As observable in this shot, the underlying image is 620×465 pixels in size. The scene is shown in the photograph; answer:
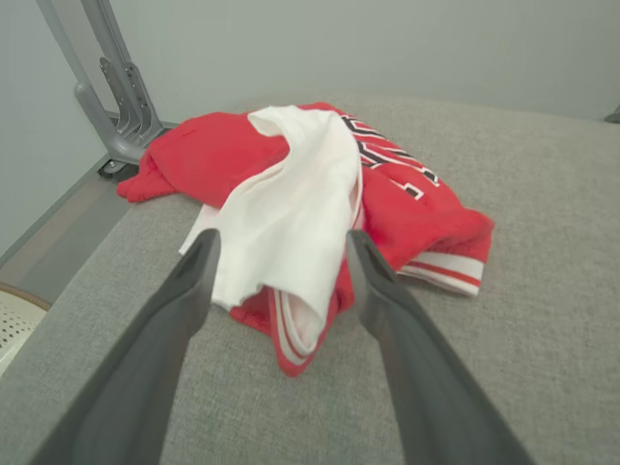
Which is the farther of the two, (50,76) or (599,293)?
(50,76)

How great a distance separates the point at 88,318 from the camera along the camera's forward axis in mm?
155

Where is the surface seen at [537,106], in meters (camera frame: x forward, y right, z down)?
(0.524, 0.359, -0.199)

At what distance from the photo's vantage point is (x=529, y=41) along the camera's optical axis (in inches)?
18.02

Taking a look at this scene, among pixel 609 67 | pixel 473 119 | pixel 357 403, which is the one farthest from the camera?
pixel 609 67

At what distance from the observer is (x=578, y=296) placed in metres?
0.160

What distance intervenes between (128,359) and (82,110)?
0.674m

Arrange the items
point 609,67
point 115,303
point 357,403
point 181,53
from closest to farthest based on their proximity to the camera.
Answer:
1. point 357,403
2. point 115,303
3. point 609,67
4. point 181,53

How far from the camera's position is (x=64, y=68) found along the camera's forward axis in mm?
493

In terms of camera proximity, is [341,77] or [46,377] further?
[341,77]

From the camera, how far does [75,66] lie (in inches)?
19.99

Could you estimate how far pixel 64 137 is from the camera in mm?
521

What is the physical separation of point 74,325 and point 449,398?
17.5 cm

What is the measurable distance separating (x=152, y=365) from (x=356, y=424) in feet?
0.315

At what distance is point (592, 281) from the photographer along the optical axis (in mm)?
164

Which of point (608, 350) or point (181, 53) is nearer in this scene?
point (608, 350)

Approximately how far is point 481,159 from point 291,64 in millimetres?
428

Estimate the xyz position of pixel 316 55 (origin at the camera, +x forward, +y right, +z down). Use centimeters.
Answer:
(52.2, 1.2, -29.5)

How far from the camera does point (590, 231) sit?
0.183 m

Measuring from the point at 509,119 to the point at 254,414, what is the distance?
0.837ft

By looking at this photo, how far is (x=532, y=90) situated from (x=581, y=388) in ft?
1.708

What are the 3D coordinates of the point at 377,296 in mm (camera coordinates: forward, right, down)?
(87, 18, 17)

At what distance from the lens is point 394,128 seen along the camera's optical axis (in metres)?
0.236
